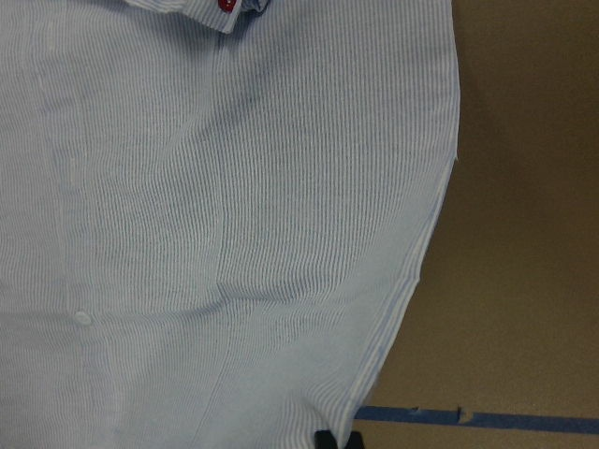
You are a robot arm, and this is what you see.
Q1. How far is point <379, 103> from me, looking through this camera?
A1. The camera is 25.6 cm from point <379, 103>.

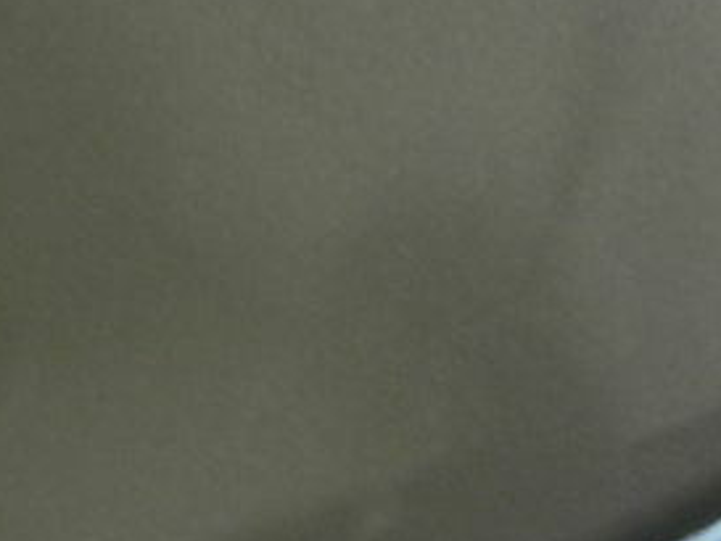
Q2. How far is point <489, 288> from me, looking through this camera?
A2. The camera is 15.6 cm from point <489, 288>.

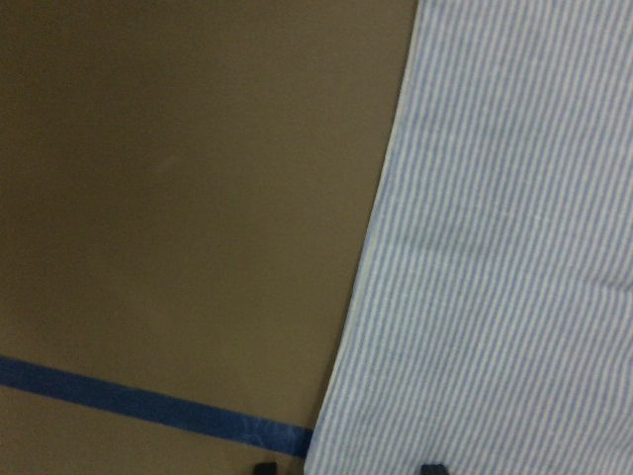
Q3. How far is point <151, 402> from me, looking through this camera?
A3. The camera is 14.8 cm from point <151, 402>.

